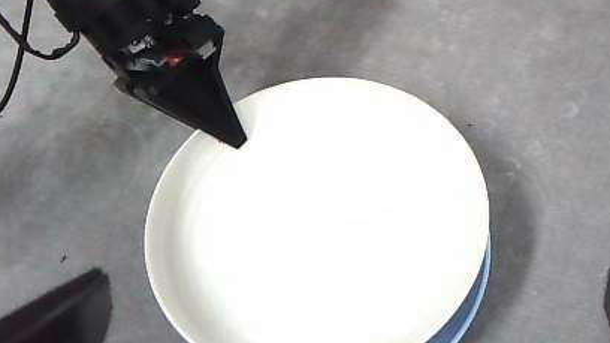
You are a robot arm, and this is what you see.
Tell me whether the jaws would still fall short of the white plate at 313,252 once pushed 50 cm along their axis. no
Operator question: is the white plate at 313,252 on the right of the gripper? no
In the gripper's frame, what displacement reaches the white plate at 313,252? 2.8 cm left / 15.1 cm down / 25.5 cm forward
